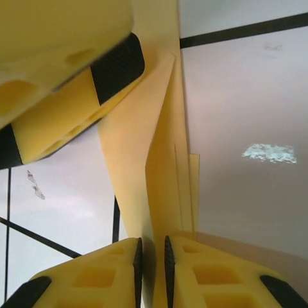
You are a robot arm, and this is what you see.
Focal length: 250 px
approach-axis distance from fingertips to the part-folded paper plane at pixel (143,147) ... 2.5 cm
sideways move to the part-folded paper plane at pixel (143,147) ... Left by 0.4 cm
